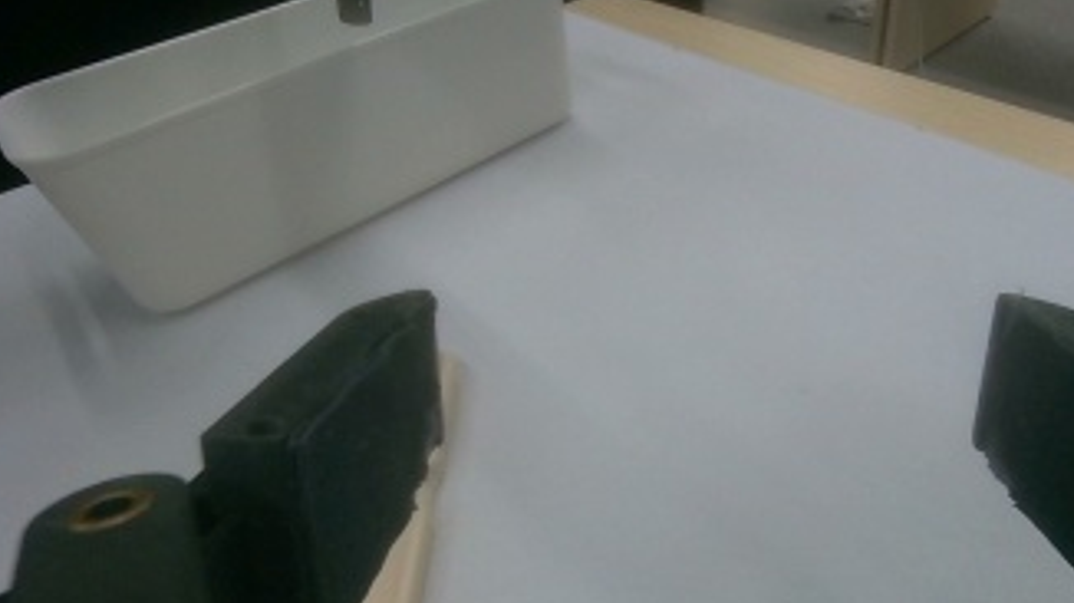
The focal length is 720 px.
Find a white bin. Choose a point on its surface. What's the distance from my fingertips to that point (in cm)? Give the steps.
Where the fingertips would meet: pixel (700, 322), depth ~ 11.2 cm
White bin: pixel (212, 149), depth ~ 31.7 cm
Ahead = object depth - fingertip depth = 31.7 - 11.2 = 20.5 cm
Right of the fingertips ~ -20.1 cm
Down from the fingertips ~ -6.5 cm
Straight-line distance = sqrt(ahead**2 + right**2 + down**2) = sqrt(20.5**2 + (-20.1)**2 + (-6.5)**2) = 29.4 cm
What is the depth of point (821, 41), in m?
2.090
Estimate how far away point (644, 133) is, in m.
0.441
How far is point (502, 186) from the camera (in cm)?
40.9
